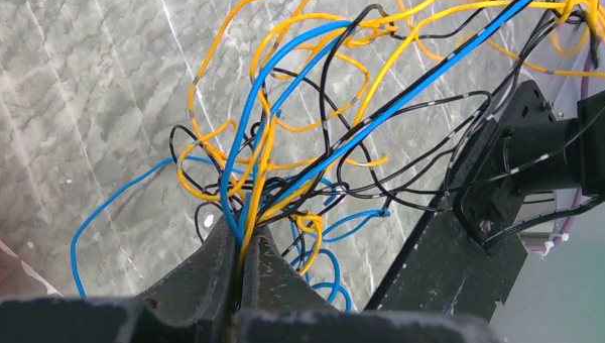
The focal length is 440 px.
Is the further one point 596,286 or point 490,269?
point 596,286

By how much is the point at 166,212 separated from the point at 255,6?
0.15m

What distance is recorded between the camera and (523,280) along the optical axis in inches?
17.56

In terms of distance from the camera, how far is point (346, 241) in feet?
1.06

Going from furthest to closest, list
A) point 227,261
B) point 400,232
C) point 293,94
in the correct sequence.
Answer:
point 400,232, point 293,94, point 227,261

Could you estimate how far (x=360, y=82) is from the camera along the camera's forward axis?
35.0cm

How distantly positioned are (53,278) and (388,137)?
0.26 m

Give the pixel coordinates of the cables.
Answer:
[312,102]

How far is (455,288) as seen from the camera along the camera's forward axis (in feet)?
1.26

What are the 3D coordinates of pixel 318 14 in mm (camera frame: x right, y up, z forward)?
(11, 118, 330)

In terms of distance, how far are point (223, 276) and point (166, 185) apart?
0.560 ft

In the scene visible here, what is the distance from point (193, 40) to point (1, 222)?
0.15m

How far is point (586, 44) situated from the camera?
59.8 cm

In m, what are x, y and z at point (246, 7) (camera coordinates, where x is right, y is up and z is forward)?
(-0.038, 0.112, 0.295)

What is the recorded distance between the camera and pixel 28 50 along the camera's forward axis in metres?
0.21

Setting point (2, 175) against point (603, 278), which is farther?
point (603, 278)

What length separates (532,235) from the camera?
46.2cm

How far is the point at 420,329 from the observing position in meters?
0.03
